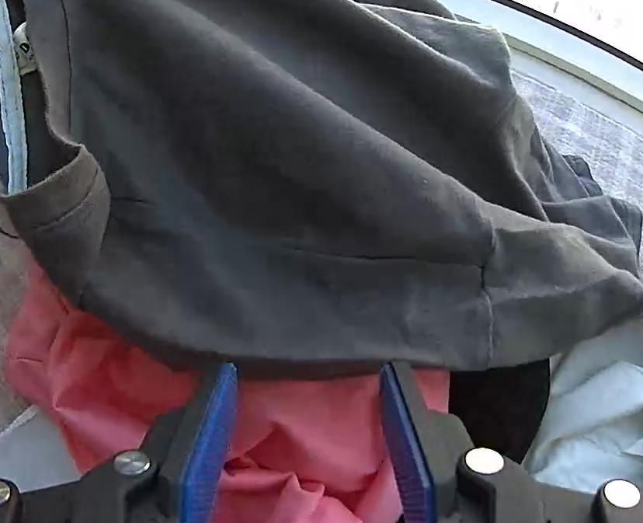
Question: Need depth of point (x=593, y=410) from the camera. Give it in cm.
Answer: 19.5 centimetres

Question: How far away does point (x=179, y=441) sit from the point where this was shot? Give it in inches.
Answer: 3.2 inches

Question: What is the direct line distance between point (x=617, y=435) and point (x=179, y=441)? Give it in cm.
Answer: 20.7 centimetres

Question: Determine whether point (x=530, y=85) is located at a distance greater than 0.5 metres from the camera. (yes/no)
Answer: no

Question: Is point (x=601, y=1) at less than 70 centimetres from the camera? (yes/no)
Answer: yes

